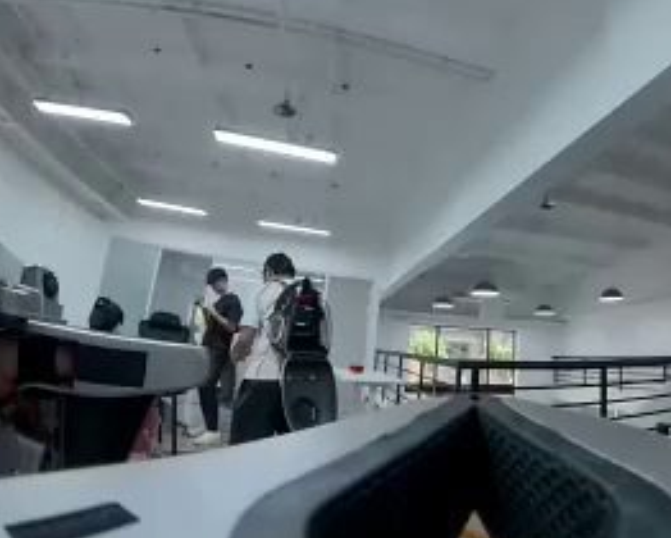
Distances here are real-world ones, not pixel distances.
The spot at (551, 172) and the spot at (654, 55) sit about 1.02 m from each other.
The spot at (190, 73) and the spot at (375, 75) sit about 2.18 m from each other.
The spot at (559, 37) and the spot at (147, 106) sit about 5.23 m from each other.
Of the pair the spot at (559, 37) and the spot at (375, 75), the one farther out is the spot at (375, 75).
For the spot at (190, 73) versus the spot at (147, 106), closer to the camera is the spot at (190, 73).
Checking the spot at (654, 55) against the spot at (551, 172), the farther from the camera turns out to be the spot at (551, 172).
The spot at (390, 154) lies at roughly 5.12 m from the camera.
